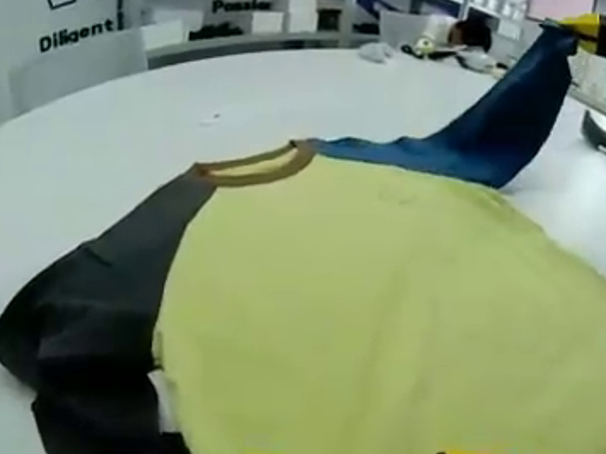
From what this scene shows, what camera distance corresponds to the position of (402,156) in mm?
406

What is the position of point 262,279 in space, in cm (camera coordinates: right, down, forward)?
(-2.7, 3.4, 23.7)

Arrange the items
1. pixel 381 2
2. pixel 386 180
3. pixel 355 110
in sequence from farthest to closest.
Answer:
1. pixel 381 2
2. pixel 355 110
3. pixel 386 180

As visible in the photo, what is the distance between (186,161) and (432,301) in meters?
0.301

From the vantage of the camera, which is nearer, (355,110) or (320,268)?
(320,268)

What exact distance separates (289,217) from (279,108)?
0.317m

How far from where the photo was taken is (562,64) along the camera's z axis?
0.981 ft

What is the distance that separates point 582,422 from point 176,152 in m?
0.464

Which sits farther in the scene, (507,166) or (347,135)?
(347,135)

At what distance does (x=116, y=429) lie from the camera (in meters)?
0.144

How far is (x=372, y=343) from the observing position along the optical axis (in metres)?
0.196

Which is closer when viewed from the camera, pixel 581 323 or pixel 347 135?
pixel 581 323

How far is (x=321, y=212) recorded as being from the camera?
0.304 m

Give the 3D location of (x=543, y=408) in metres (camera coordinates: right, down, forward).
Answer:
(0.137, 0.100, 0.154)

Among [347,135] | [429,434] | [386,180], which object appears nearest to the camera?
[429,434]

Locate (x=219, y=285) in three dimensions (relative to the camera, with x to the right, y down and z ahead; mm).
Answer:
(-55, 37, 231)

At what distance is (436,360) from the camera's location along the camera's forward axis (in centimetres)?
18.5

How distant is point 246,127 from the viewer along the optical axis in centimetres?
48.0

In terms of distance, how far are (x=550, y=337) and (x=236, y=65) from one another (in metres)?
0.928

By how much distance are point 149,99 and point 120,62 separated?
0.497 metres

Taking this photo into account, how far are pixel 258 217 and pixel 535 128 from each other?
1.085 ft

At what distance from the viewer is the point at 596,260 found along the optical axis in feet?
0.917

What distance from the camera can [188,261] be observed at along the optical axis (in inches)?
9.88
